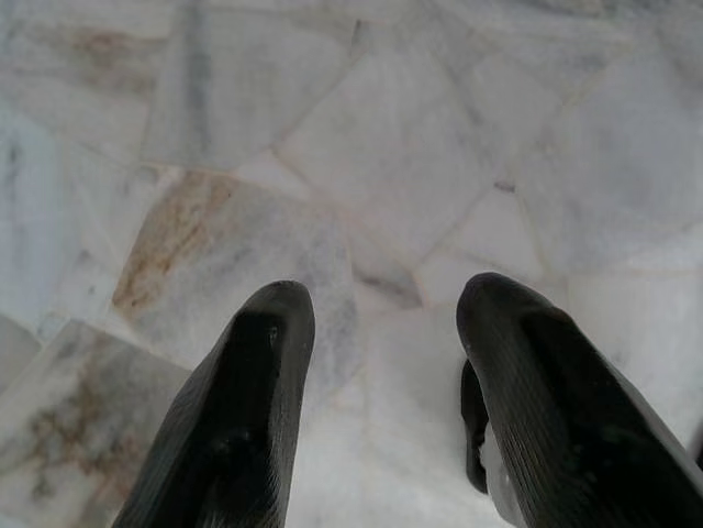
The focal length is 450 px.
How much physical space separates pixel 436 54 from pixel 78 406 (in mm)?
851

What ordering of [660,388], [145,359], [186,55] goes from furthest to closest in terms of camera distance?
1. [186,55]
2. [145,359]
3. [660,388]

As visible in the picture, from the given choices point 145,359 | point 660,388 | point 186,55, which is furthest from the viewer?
point 186,55

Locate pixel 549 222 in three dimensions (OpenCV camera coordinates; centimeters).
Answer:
(30.3, -6.5, 69.6)

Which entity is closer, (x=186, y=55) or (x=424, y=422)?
(x=424, y=422)

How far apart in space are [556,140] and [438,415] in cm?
47.4

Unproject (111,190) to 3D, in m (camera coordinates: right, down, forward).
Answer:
(-0.446, -0.134, 0.809)

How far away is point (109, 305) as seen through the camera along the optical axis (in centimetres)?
76.4

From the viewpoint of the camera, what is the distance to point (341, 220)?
28.78 inches

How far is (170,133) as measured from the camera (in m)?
0.814

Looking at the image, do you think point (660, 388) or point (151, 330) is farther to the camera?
point (151, 330)

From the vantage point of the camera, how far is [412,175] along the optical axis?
73.1 cm

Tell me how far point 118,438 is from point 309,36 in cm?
77.1

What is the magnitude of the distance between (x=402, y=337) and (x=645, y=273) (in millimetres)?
380

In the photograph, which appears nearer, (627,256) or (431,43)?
(627,256)

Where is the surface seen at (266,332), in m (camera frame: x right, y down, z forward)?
(-0.014, 0.011, 0.070)

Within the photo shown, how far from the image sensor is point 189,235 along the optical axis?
0.762 meters

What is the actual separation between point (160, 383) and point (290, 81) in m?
0.566

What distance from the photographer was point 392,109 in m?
0.757

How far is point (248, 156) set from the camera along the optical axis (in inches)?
30.53

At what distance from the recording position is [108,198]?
2.649 feet

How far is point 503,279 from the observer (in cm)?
9.8

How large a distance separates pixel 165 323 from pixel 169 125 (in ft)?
1.191
